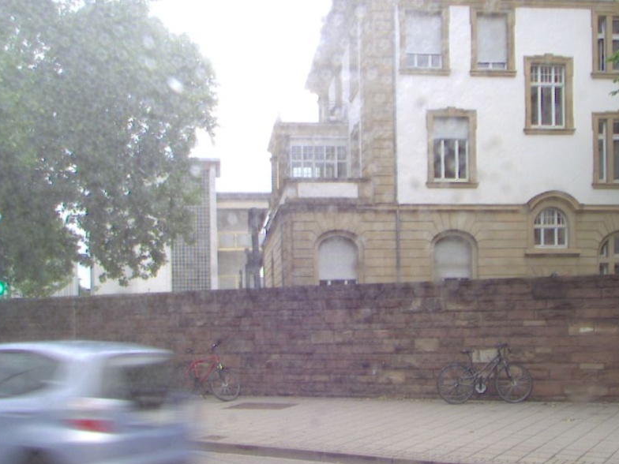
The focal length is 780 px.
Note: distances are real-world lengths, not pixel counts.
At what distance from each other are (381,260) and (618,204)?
10.1 m

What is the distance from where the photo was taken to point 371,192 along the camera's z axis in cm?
3120

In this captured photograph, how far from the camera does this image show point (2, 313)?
64.0 feet

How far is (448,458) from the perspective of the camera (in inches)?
354

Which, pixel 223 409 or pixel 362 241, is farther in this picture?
pixel 362 241

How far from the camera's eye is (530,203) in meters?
31.4

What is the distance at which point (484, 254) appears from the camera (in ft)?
103

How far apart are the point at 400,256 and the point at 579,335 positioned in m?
16.9

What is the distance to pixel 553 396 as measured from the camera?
14155mm

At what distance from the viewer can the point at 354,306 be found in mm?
15805

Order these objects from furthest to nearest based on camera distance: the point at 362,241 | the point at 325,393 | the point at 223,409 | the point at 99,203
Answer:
the point at 362,241
the point at 99,203
the point at 325,393
the point at 223,409

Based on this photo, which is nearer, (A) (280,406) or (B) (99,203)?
(A) (280,406)

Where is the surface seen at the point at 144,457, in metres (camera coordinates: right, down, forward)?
(-1.32, 1.72, 6.00)

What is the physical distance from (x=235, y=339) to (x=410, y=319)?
396cm

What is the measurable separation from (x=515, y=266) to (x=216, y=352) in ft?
58.6

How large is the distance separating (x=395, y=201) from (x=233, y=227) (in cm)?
3237

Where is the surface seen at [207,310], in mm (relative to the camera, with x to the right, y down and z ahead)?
(-2278, 1672, 17136)

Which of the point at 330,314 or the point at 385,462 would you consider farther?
the point at 330,314

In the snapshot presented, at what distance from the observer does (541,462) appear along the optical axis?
343 inches

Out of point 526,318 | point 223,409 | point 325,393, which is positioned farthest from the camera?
point 325,393

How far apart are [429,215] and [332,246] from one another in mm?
4010

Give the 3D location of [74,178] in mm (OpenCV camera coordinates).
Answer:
(-7646, -1640, 25524)

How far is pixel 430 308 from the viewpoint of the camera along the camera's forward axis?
15149 mm
